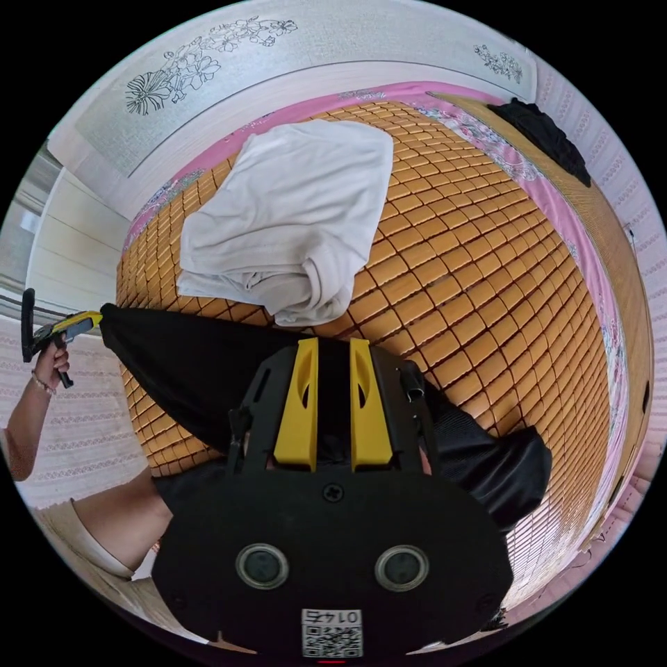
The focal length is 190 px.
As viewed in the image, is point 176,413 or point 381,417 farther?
point 176,413

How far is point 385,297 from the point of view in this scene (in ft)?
0.602

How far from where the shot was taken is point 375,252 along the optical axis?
0.190 m

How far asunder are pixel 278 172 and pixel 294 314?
0.662 feet

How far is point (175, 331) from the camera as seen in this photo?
0.206 metres

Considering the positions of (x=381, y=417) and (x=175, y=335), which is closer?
(x=381, y=417)

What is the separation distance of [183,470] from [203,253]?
286 mm

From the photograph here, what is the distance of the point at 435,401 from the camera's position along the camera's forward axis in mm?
153

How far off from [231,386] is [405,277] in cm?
21.3

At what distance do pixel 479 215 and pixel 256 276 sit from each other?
286 millimetres

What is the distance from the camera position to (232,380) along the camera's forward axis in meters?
0.186

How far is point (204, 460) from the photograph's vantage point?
0.597 ft

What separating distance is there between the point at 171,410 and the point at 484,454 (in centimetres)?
36.7

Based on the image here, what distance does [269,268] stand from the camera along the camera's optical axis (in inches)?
6.76

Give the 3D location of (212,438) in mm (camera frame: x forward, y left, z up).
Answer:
(181, 136, -112)

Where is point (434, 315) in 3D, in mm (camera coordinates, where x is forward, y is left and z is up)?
(174, -100, 25)

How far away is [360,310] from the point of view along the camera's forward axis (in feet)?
0.606

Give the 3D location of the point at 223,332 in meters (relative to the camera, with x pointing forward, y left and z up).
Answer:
(0.194, 0.120, 0.009)

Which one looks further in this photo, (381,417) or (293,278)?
(293,278)

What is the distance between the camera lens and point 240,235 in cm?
18.4

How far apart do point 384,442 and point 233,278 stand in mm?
202
